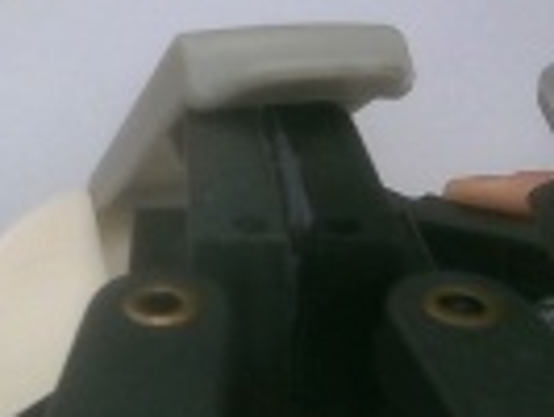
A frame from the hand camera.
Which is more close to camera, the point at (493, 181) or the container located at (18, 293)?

the container located at (18, 293)

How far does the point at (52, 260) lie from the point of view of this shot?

~13.2 cm

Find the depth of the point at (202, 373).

~6.6 cm

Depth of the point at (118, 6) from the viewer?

~39.7 cm

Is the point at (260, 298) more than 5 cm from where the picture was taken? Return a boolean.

true

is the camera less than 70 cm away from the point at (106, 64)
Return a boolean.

true

